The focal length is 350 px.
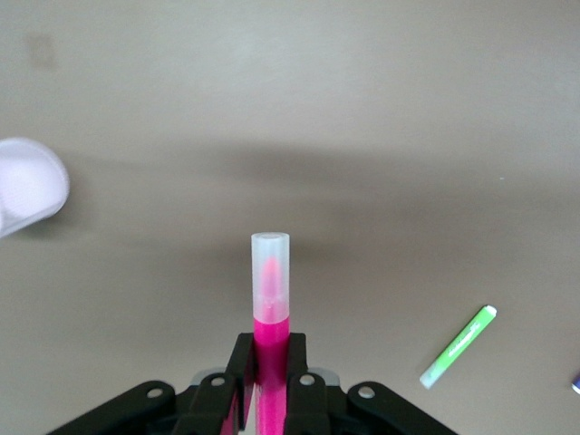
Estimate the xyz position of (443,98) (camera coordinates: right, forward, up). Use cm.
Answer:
(14.7, 33.9, 12.0)

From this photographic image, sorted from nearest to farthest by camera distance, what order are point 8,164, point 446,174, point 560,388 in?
point 8,164
point 446,174
point 560,388

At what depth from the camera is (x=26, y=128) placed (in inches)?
13.39

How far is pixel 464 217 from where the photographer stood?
1.248 ft

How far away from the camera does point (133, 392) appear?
4.32 inches

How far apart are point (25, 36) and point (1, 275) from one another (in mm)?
255

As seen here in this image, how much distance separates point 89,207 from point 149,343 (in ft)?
0.58

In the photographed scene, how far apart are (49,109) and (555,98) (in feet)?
1.61

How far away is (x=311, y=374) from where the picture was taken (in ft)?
0.39

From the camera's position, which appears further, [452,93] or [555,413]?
[555,413]

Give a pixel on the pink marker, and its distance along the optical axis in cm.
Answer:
(270,304), 14.3 cm

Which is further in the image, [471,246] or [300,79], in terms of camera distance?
[471,246]

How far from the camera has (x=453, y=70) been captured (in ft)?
1.09

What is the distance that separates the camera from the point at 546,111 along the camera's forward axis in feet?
1.14

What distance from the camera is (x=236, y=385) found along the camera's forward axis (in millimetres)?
120

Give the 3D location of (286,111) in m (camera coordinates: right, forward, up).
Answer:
(-0.006, 0.340, 0.106)

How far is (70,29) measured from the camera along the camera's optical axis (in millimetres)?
313

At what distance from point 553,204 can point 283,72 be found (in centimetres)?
32.0
